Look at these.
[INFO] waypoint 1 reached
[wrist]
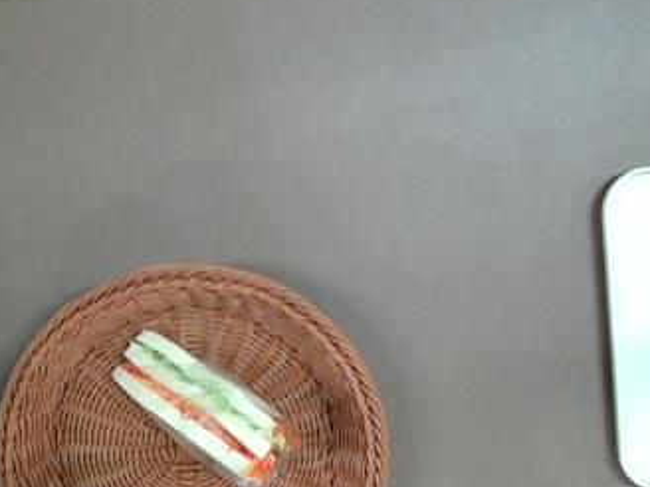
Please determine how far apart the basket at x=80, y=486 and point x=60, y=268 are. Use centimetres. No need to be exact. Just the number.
18
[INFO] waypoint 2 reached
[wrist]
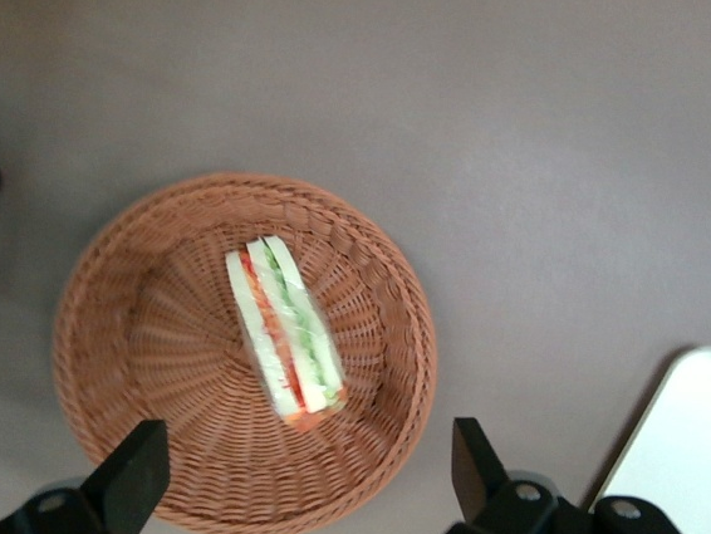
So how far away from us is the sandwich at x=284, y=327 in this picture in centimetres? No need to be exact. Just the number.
33
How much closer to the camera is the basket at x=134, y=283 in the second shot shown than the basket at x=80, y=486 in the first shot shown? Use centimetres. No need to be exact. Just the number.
18
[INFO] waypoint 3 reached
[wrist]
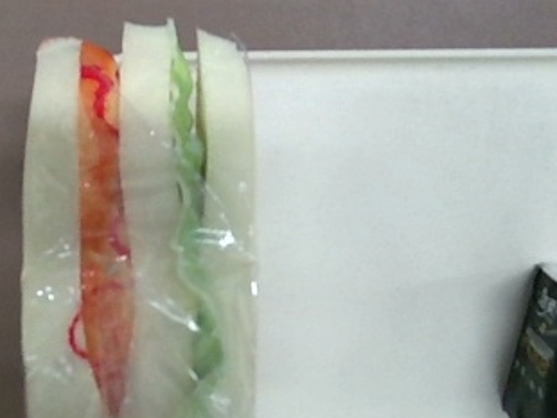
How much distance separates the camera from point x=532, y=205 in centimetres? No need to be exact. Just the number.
32
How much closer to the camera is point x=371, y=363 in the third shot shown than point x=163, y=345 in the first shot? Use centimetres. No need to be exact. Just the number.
22
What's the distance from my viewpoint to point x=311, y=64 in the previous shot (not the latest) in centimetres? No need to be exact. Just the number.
40
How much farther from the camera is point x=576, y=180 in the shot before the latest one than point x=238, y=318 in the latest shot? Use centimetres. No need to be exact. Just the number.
31
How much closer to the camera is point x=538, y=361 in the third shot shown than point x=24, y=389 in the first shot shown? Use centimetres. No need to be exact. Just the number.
23
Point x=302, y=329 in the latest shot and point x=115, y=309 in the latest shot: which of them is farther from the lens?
point x=302, y=329 in the latest shot
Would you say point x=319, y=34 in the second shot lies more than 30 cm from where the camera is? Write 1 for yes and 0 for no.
1
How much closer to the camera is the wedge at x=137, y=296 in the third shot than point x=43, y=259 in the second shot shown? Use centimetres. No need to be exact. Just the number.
32
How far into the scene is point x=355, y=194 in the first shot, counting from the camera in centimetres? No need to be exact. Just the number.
62
